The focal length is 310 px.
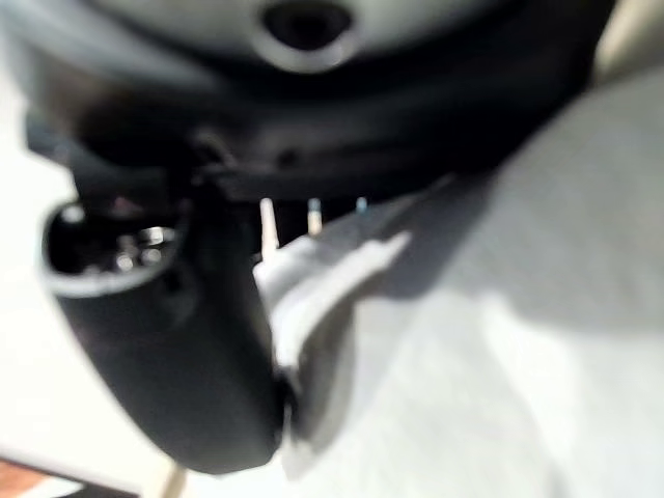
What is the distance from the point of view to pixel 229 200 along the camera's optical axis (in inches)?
2.88

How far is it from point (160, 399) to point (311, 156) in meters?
0.07

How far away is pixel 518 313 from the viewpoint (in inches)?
2.92

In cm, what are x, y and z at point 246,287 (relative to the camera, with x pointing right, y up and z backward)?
(-2.1, -0.7, -7.7)

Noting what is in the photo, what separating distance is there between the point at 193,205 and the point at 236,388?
46 millimetres

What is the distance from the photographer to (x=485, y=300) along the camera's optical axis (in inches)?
2.93

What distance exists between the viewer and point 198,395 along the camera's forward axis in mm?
77

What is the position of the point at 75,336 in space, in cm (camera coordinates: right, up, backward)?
(-5.3, -1.6, -6.5)

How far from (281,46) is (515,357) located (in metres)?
0.08

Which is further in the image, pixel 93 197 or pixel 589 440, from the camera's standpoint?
pixel 589 440

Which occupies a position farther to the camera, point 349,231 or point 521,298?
point 349,231

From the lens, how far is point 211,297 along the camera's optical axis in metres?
0.07

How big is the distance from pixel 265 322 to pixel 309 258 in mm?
28

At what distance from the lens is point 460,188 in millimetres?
81

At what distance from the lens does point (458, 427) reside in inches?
3.06

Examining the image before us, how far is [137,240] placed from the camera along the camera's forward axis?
6.6 centimetres

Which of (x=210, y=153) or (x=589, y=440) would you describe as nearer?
(x=210, y=153)

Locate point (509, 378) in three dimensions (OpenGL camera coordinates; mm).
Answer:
(42, -28, -73)

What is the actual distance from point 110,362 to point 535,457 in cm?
11.9

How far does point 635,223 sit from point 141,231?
5.15 inches

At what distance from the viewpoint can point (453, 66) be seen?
0.160ft
